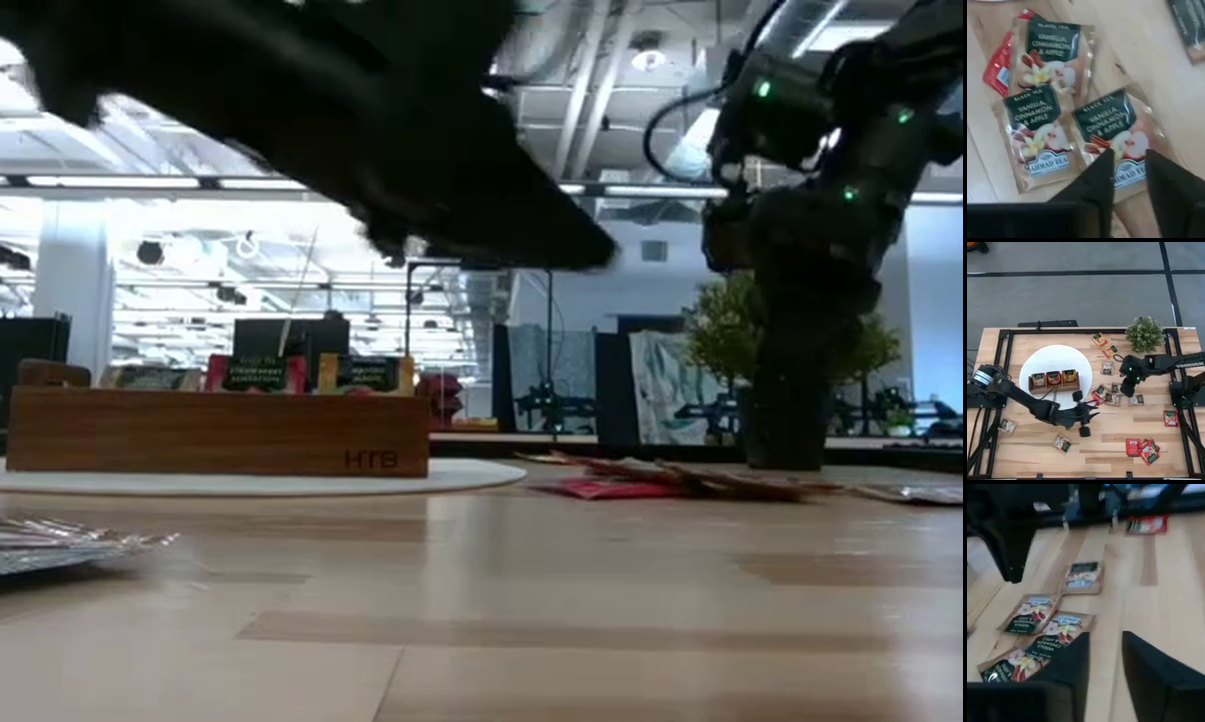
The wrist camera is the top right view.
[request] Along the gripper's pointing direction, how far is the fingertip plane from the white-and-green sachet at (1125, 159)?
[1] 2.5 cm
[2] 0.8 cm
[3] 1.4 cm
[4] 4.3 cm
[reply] 4
